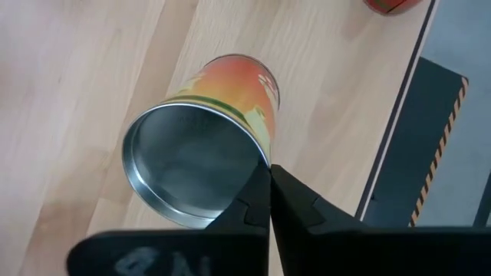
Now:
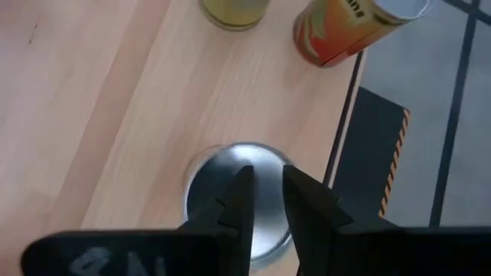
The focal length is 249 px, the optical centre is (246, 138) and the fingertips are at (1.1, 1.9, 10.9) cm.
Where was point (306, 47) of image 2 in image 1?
out of view
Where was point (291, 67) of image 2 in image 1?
[352, 14]
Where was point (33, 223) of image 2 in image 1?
[93, 176]
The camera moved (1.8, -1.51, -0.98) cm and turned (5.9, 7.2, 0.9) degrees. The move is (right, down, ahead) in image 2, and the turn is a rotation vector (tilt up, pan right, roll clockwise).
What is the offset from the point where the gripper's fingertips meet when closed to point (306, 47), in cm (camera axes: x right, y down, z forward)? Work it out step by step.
Match in image 1: out of view, so can't triangulate
Depth by eye ≈ 23.4 cm
Right of the camera = (x − centre x) × depth ÷ focal length = (306 − 246) × 23.4 ÷ 249 = 5.6 cm
Down from the camera = (y − centre y) × depth ÷ focal length = (47 − 138) × 23.4 ÷ 249 = -8.6 cm
From the fingertips = (right, down, depth) − fingertips = (5.6, -8.6, 23.4) − (1.1, 1.9, 10.9) = (4.5, -10.5, 12.5) cm
Would the fingertips close on that exact spot? no
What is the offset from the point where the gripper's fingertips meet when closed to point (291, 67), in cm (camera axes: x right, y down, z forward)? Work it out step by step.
Match in image 1: (352, 14)
Lens distortion: small
Without the rotation = (352, 14) rotated by (-5.9, -7.2, -0.9) degrees = (312, 48)
Shift in x = 312 − 291 = 21 px
Pixels from centre = 312 − 246 = 66 px
Depth = (focal length × move right − pixels from centre × move ahead) ÷ shift = (249 × 1.8 − 66 × (-0.98)) ÷ 21 = (448.2 − (-64.68)) ÷ 21 = 512.88 ÷ 21 = 24.4 cm
Right of the camera = (x − centre x) × depth ÷ focal length = (291 − 246) × 24.4 ÷ 249 = 4.4 cm
Down from the camera = (y − centre y) × depth ÷ focal length = (67 − 138) × 24.4 ÷ 249 = -7.0 cm
From the fingertips = (right, down, depth) − fingertips = (4.4, -7.0, 24.4) − (1.1, 1.9, 10.9) = (3.3, -8.9, 13.5) cm
Would the fingertips close on that exact spot? no
